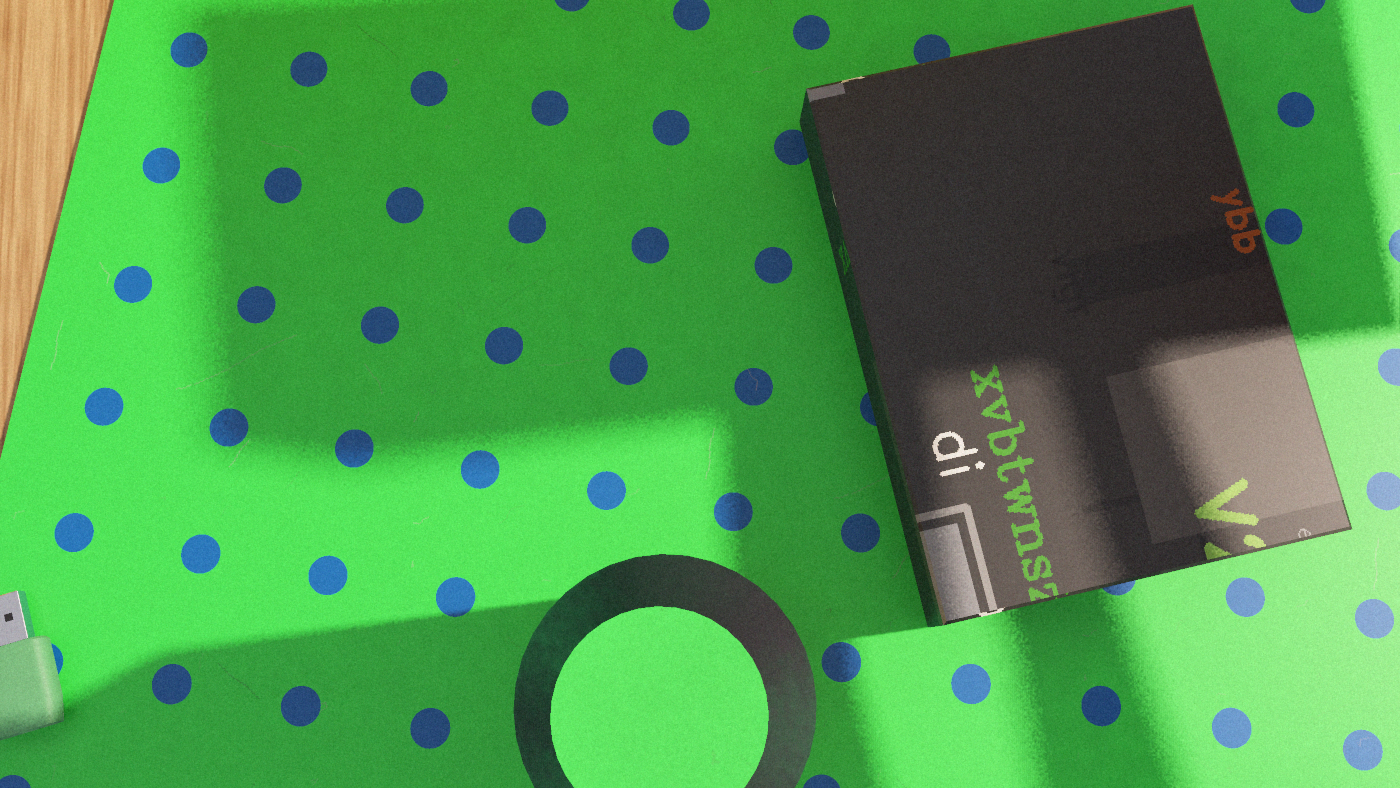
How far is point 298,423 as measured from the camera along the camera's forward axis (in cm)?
37.5

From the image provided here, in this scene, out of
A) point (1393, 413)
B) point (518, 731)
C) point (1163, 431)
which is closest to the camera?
point (518, 731)

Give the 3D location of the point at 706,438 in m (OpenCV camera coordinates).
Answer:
(0.002, 0.011, 0.375)

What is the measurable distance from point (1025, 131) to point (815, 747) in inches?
6.12

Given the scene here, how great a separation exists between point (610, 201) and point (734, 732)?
203mm

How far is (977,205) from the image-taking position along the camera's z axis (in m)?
0.360

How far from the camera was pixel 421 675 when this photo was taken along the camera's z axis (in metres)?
0.365

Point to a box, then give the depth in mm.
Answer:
[1066,316], 356 mm

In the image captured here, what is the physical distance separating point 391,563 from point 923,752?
0.136m

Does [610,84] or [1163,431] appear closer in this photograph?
[1163,431]

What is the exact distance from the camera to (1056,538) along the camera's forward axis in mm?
347

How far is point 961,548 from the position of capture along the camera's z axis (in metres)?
0.346

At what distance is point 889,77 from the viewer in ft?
1.199

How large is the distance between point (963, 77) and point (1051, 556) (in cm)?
11.6

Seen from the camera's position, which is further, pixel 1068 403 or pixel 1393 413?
pixel 1393 413

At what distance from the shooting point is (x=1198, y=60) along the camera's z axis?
367 millimetres

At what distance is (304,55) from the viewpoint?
15.41 inches

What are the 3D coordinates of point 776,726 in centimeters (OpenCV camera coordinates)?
(1.2, 5.2, 23.7)
